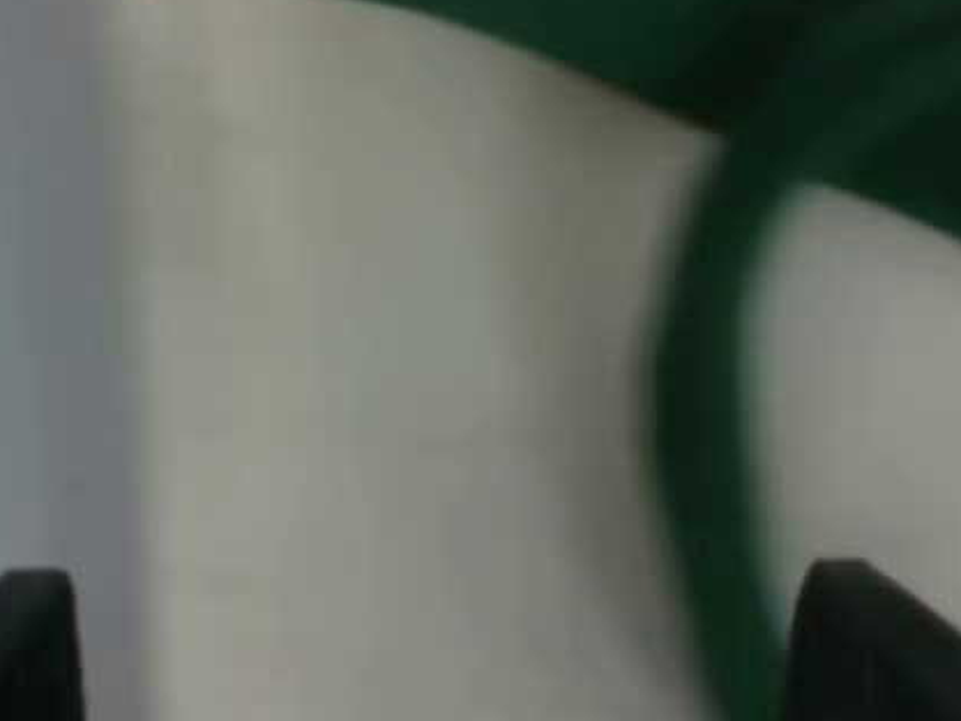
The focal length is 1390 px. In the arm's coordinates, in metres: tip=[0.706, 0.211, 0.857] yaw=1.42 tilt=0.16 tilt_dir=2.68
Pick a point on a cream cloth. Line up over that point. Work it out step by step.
Cream cloth: pixel (404, 457)
Spot straight below the gripper: (376, 329)
Offset right in the image: about 0.005 m
Offset up in the image: about -0.024 m
Image right, in the arm's axes = (cos(yaw), sin(yaw)) = (cos(1.42), sin(1.42)) = (0.150, 0.989)
Image up, in the arm's axes = (-sin(yaw), cos(yaw)) = (-0.989, 0.150)
Move = offset right * image right + offset up * image up = 0.005 * (0.150, 0.989) + (-0.024) * (-0.989, 0.150) = (0.024, 0.001) m
New position = tip + move = (0.706, 0.211) + (0.024, 0.001) = (0.730, 0.212) m
Length of the move = sqrt(0.024^2 + 0.001^2) = 0.024 m
Lined up before moving (within 0.02 m)? 0.024 >= 0.02, so no
